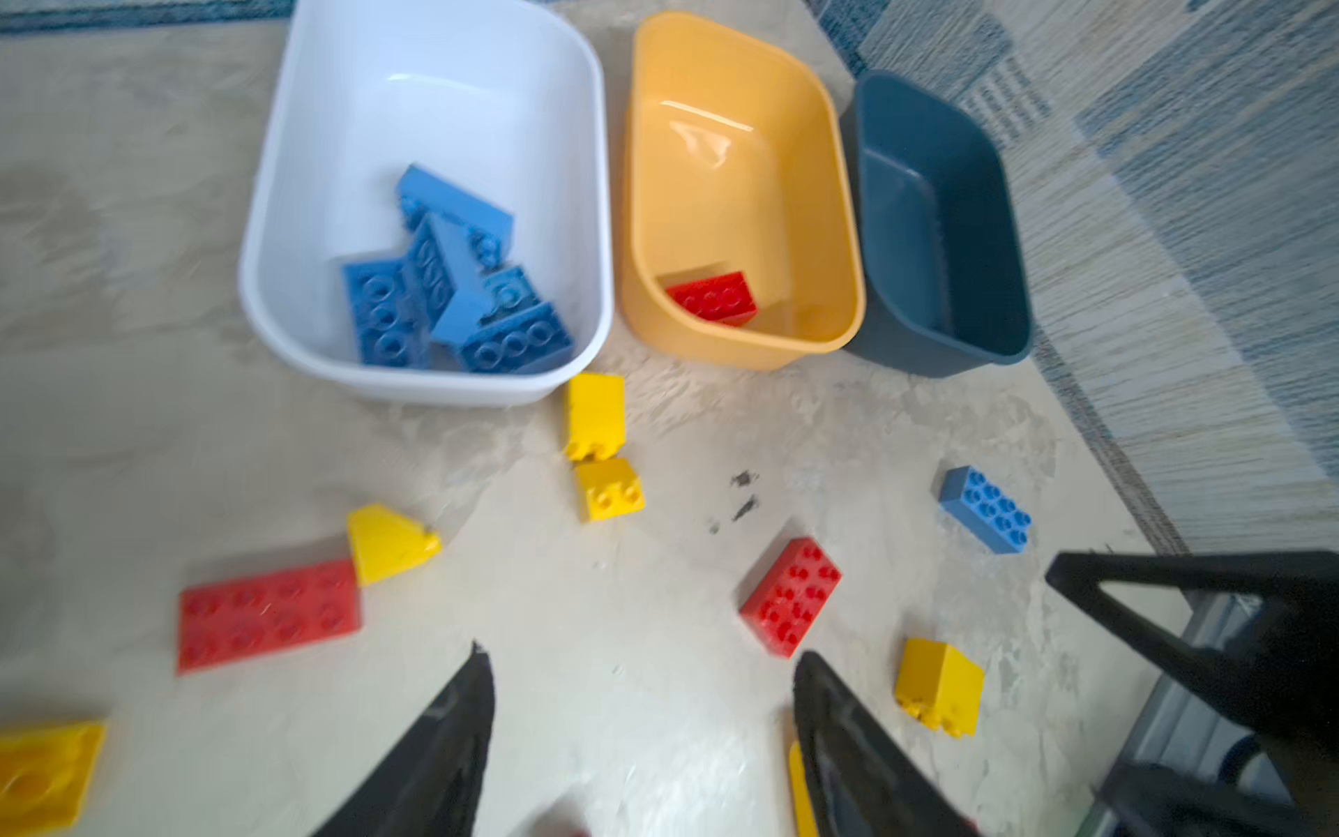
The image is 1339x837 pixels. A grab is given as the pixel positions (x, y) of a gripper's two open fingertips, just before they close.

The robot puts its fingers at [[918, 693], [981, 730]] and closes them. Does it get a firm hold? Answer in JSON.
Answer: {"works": false, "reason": "finger_hits_object"}

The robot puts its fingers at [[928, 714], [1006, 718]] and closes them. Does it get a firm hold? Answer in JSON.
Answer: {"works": false, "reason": "finger_hits_object"}

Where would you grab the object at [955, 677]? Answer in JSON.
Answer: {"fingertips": [[912, 757], [935, 617]]}

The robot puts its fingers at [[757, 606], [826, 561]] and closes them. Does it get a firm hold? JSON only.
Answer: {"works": false, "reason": "finger_hits_object"}

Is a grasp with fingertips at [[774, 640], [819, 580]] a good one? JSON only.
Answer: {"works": false, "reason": "too_narrow"}

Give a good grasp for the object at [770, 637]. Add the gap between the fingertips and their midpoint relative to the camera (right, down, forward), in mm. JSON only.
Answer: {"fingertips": [[757, 560], [816, 627]], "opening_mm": 55, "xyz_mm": [91, 114, 299]}

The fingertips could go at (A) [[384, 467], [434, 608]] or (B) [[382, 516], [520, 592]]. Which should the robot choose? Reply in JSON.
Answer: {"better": "A", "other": "finger_hits_object"}

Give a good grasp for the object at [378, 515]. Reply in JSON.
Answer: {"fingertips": [[360, 608], [423, 503]]}

